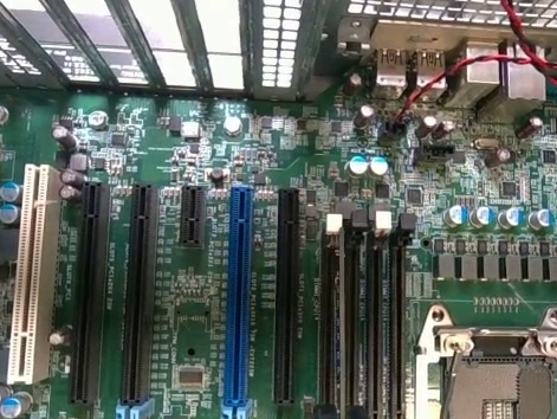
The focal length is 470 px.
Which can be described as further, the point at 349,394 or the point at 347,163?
the point at 347,163

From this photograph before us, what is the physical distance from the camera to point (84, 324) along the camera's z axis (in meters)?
0.188

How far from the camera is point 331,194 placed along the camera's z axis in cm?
21.0

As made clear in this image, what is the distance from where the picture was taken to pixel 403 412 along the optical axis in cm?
19.2

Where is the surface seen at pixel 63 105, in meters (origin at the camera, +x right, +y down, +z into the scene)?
(-0.094, -0.045, 0.212)

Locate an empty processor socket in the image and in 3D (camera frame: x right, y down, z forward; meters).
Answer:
(500, 410), at (0.099, 0.089, 0.195)

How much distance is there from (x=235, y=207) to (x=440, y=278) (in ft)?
0.315

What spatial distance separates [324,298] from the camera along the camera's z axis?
199 millimetres

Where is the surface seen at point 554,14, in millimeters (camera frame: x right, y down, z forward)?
(107, -75, 179)

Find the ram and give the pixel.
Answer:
(343, 413)

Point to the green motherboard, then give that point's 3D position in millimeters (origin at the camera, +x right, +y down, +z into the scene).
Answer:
(186, 345), at (-39, 58, 196)

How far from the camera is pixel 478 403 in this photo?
0.194m

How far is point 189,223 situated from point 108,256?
0.039 metres

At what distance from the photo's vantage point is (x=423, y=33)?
0.193 m

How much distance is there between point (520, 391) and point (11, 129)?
0.826ft

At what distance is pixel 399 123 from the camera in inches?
7.71

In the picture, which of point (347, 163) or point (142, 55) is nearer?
point (142, 55)

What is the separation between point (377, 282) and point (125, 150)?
12.5cm

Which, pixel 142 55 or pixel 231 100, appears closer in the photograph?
pixel 142 55

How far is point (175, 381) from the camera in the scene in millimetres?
193
